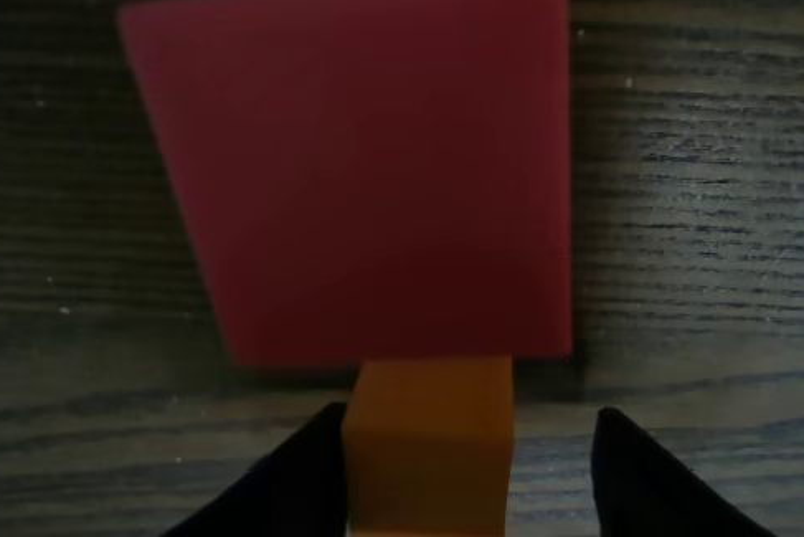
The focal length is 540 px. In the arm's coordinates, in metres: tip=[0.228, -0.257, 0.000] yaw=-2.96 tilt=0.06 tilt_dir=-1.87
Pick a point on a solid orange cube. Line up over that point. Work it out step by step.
Solid orange cube: at (430, 423)
Going straight down, the gripper lands at: (468, 438)
Offset right in the image ≈ -0.006 m
Offset up in the image ≈ 0.012 m
Image right, in the arm's axes = (cos(yaw), sin(yaw)) = (cos(-2.96), sin(-2.96)) = (-0.984, -0.181)
Image up, in the arm's axes = (-sin(yaw), cos(yaw)) = (0.181, -0.984)
Move = offset right × image right + offset up × image up = -0.006 × (-0.984, -0.181) + 0.012 × (0.181, -0.984) = (0.008, -0.011) m
New position = tip + move = (0.228, -0.257) + (0.008, -0.011) = (0.236, -0.268) m
Distance to move = √(0.008² + (-0.011)²) = 0.014 m
Lined up before the move (within 0.02 m)? 0.014 < 0.02, so yes
